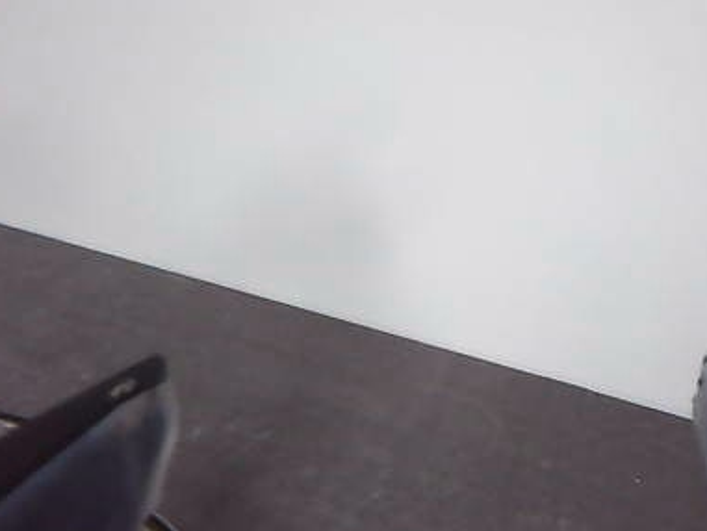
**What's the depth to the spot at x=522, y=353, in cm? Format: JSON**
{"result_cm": 89.1}

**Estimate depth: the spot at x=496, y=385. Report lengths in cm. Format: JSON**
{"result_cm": 87.9}

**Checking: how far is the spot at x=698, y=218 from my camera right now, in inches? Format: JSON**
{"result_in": 29.3}

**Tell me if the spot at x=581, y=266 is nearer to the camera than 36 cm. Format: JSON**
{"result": false}

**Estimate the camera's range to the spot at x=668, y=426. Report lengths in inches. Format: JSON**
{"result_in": 33.0}

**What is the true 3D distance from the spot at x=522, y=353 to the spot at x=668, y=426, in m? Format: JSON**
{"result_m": 0.165}

